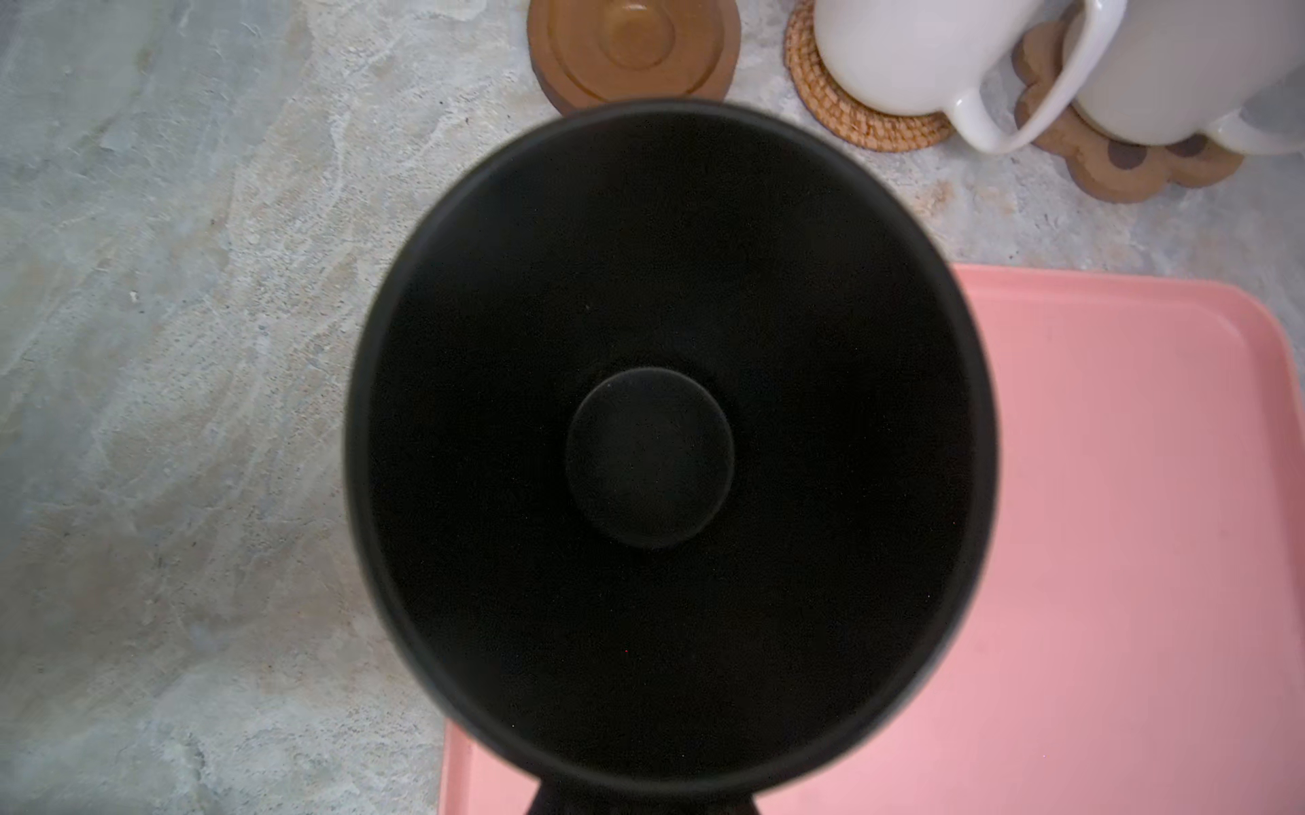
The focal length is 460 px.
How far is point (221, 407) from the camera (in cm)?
20.7
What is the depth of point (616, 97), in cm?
23.0
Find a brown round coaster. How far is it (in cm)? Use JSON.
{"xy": [609, 49], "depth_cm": 23.7}
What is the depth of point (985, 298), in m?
0.228
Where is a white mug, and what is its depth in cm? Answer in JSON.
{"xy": [908, 55], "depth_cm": 20.9}
